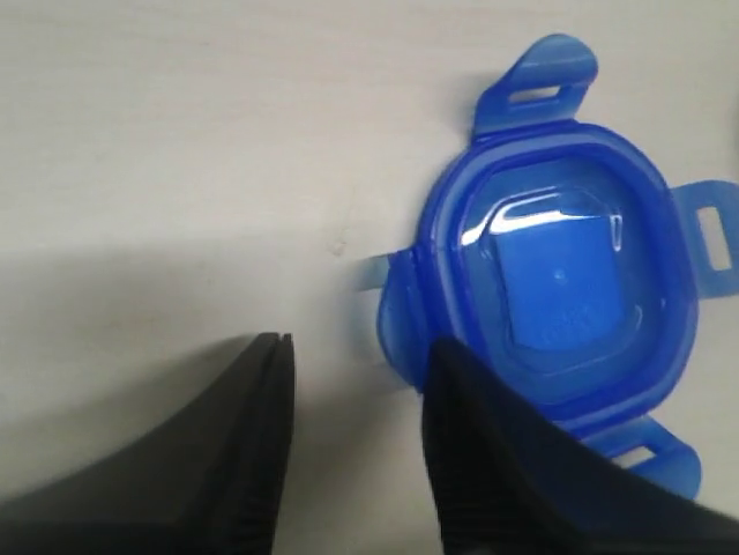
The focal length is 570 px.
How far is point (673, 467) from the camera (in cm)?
16.1
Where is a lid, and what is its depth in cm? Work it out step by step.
Position in the image: (547, 259)
Endpoints: (439, 180), (695, 327)
Span in the image = sqrt((695 - 439)**2 + (327 - 180)**2) = 295 px
True span ~ 8.7 cm
Distance = focal length * true span / span in the image = 570 * 8.7 / 295 = 16.8 cm
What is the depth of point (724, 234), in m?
0.182
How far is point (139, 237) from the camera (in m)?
0.130
